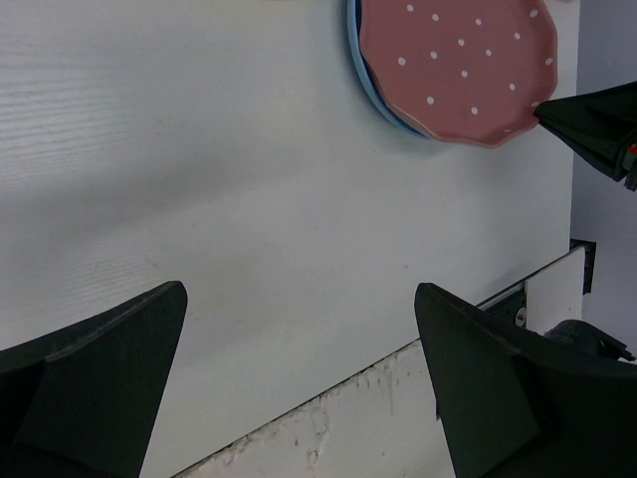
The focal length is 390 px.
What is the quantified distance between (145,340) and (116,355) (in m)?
0.017

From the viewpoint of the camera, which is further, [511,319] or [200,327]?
[511,319]

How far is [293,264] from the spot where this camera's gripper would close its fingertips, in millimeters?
187

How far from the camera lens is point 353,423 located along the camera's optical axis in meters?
0.412

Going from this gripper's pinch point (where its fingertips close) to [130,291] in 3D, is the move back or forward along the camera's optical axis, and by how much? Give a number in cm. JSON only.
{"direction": "forward", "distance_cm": 11.7}

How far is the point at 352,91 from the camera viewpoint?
13.43 inches

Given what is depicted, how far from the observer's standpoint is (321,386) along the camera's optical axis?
379 millimetres

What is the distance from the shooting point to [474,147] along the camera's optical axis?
0.448 meters

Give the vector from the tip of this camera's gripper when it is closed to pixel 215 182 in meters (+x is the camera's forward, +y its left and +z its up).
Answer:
(0.138, 0.067, 0.063)

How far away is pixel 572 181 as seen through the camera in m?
0.652

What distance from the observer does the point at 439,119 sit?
327 millimetres

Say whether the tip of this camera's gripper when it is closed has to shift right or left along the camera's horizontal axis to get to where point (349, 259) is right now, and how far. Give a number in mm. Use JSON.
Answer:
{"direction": "right", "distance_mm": 39}

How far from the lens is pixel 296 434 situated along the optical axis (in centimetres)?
37.0

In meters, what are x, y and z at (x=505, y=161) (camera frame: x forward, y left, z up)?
(0.486, -0.240, 0.105)

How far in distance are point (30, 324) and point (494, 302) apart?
0.503 m

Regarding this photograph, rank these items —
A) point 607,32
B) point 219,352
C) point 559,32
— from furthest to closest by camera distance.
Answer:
point 607,32 → point 559,32 → point 219,352

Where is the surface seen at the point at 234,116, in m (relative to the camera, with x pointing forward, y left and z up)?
(0.287, 0.059, 0.095)

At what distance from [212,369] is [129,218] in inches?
5.33

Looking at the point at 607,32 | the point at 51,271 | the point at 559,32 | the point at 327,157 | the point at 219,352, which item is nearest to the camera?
the point at 51,271

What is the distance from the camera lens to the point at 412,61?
0.326m

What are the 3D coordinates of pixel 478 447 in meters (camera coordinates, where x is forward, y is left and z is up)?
(0.094, -0.040, -0.049)

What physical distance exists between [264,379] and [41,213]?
0.213 m

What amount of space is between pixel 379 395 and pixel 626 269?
1.628 feet

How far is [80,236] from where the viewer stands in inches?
9.62

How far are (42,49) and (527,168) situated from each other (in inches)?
20.93

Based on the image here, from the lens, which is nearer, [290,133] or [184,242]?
[184,242]

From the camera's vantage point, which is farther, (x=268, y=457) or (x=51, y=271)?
(x=268, y=457)
